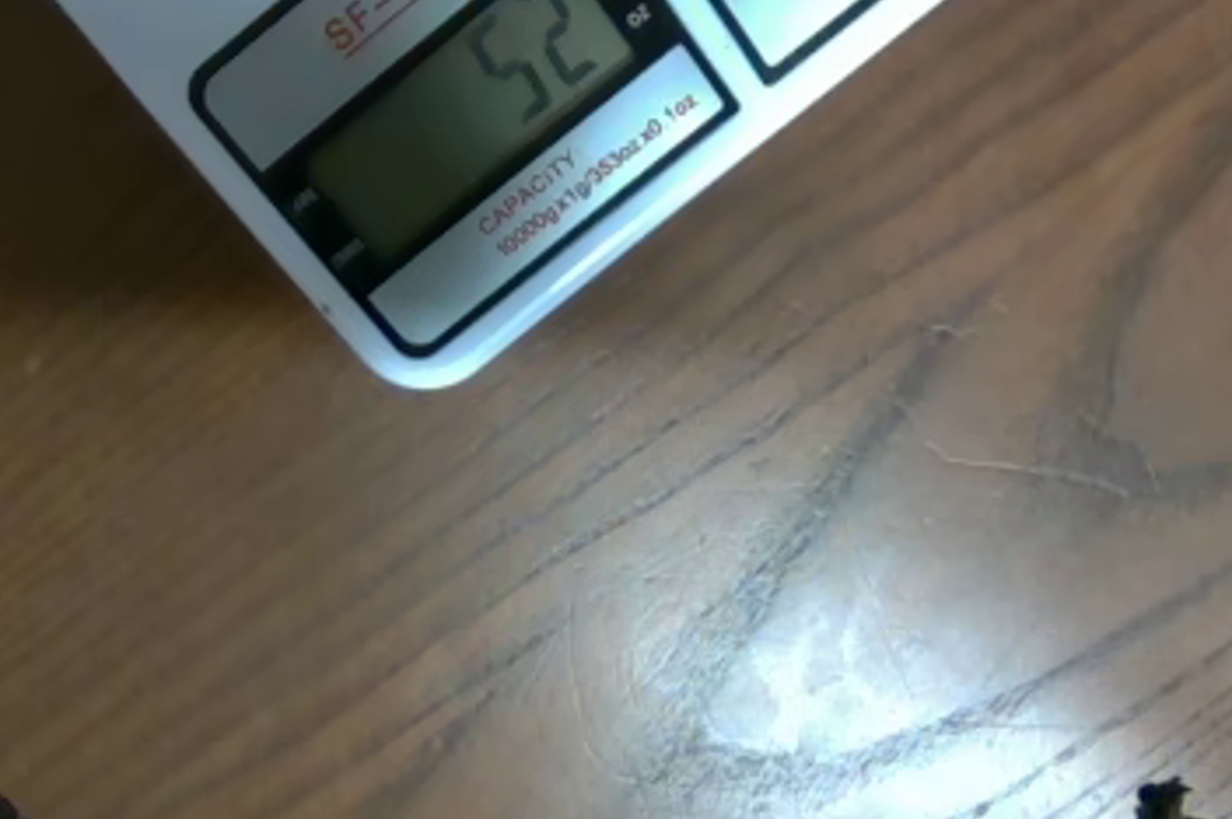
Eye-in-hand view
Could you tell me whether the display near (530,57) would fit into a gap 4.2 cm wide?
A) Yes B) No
A
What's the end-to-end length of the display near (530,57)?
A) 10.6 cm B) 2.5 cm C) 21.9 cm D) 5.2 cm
D
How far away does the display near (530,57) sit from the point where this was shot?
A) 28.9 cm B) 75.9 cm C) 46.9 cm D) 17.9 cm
D
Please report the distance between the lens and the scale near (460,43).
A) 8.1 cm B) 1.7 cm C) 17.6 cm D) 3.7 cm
C
